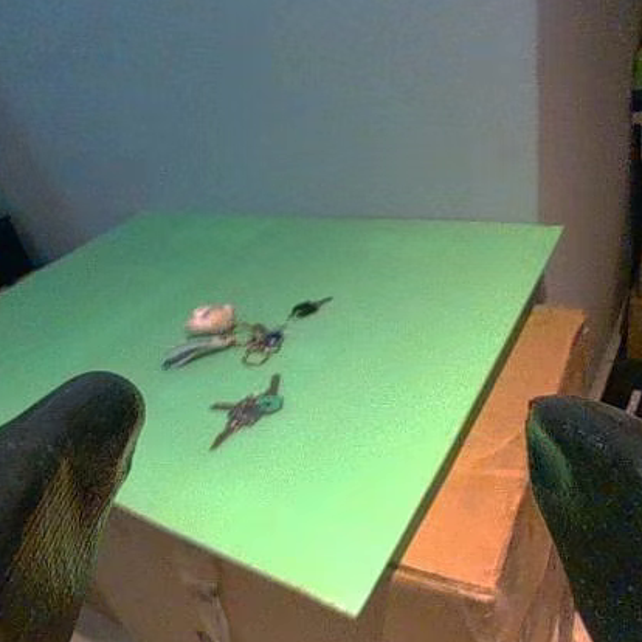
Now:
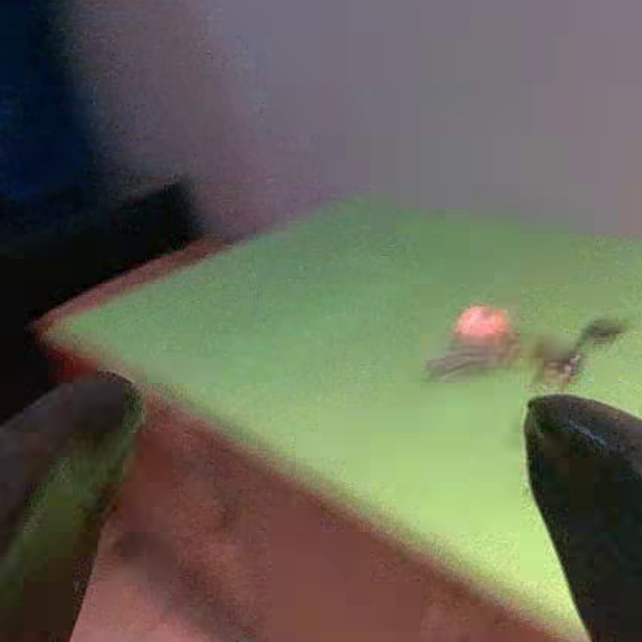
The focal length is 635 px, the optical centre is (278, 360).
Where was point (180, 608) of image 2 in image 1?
hidden
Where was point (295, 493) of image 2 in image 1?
hidden
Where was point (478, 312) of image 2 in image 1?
[206, 308]
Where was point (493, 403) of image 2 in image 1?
[208, 381]
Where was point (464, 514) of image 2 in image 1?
[161, 474]
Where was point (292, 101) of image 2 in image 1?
[78, 133]
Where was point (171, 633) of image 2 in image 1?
hidden
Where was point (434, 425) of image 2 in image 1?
[158, 407]
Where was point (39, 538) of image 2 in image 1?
on the gripper
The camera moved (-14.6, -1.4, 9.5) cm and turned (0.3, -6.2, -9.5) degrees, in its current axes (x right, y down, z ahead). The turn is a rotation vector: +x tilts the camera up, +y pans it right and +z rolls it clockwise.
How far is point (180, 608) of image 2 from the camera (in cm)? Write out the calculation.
In image 1: hidden, so can't triangulate
Depth ≈ 91.9 cm
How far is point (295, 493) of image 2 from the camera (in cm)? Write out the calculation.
In image 1: hidden, so can't triangulate
Depth ≈ 42.1 cm
